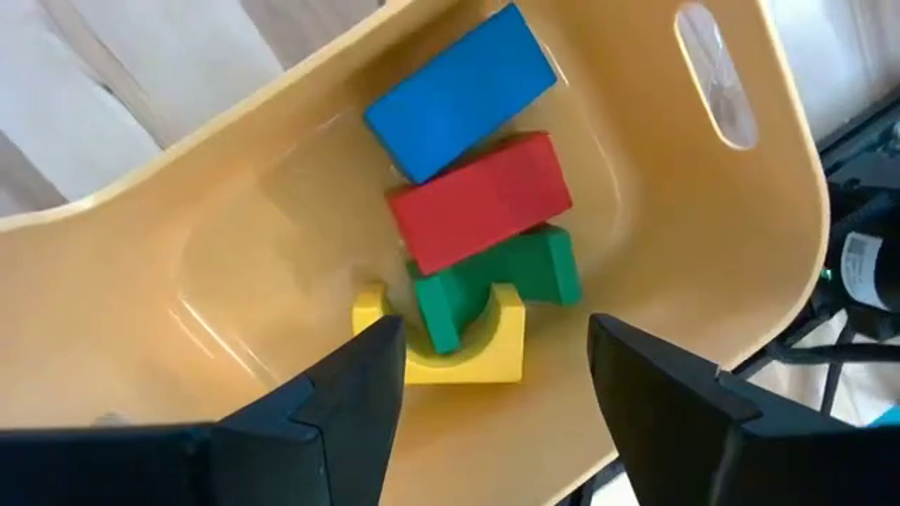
> Were the photo printed and hung upside down on a wall, which of the red block at [501, 194] or the yellow arch would be seen nearer the ceiling?
the yellow arch
> A scanner reads this picture one horizontal line at a time, beginning with the bottom line. Which of the yellow arch or the blue cube at [488, 75] does it reach first?
the yellow arch
